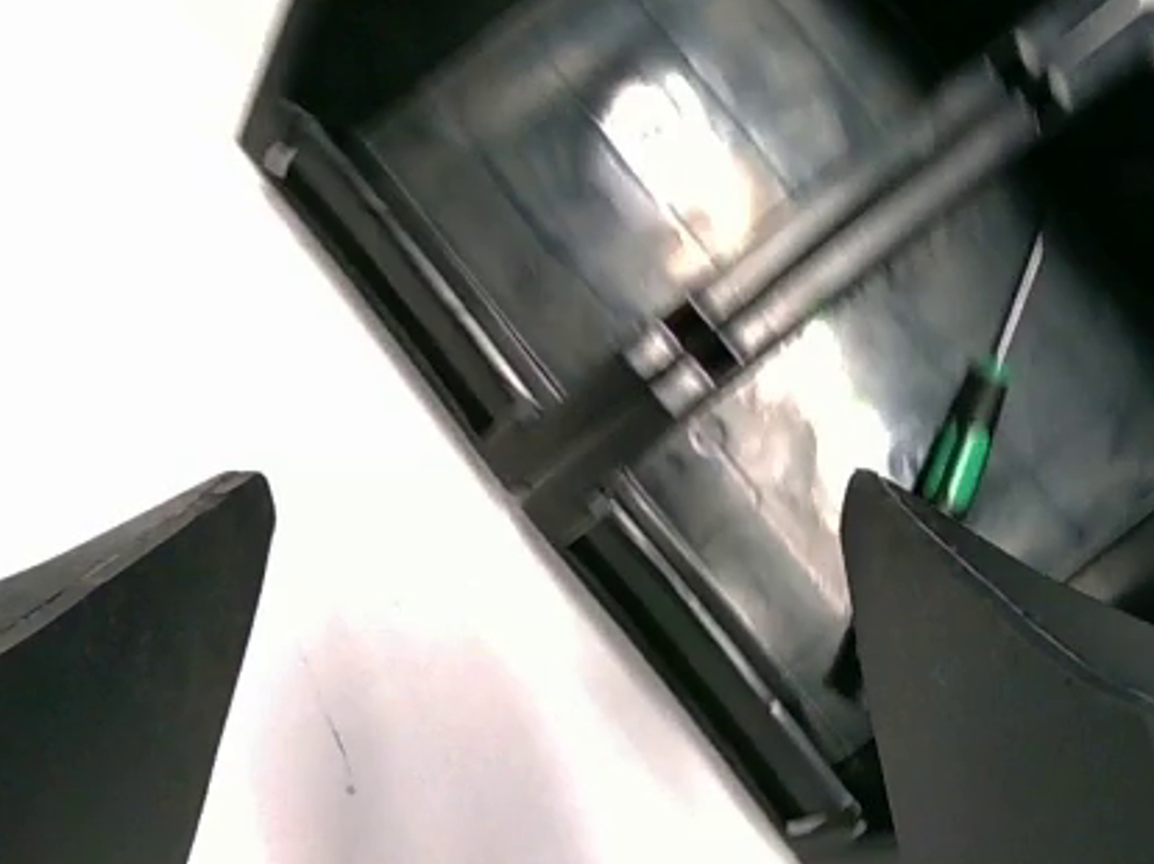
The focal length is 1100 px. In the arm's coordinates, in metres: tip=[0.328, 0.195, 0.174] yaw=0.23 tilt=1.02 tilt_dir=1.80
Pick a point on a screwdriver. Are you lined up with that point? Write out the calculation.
Screwdriver: pixel (954, 464)
Going straight down, the gripper lands at: (573, 514)
Error right in the picture ≈ 0.102 m
Error up in the picture ≈ 0.015 m
Picture right, in the arm's axes = (cos(yaw), sin(yaw)) = (cos(0.23), sin(0.23)) = (0.974, 0.228)
Picture up, in the arm's axes = (-sin(yaw), cos(yaw)) = (-0.228, 0.974)
Move = error right × picture right + error up × picture up = 0.102 × (0.974, 0.228) + 0.015 × (-0.228, 0.974) = (0.096, 0.038) m
Goal = tip + move = (0.328, 0.195) + (0.096, 0.038) = (0.424, 0.233) m
Length of the move = √(0.096² + 0.038²) = 0.103 m
Lined up (within 0.02 m)? 0.103 ≥ 0.02, so no
